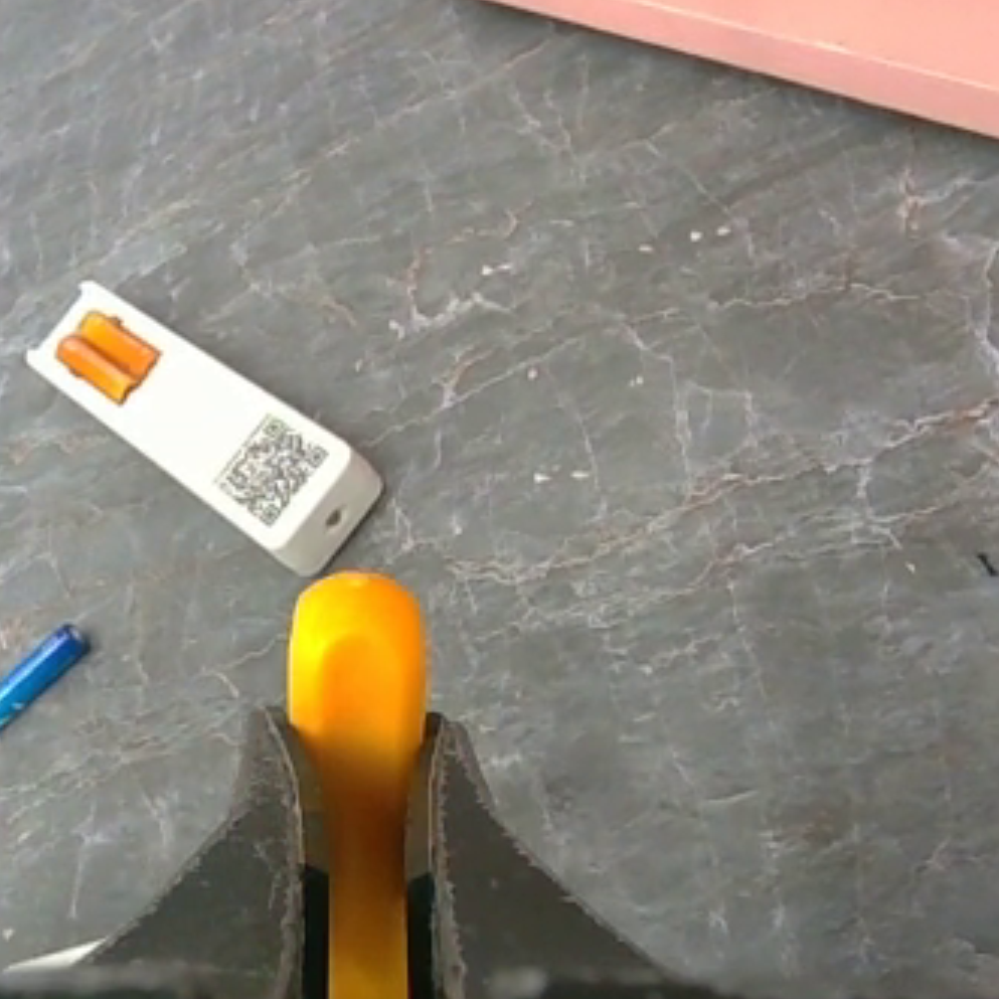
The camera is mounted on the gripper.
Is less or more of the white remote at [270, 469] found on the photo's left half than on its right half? more
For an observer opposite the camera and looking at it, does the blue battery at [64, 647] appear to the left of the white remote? no
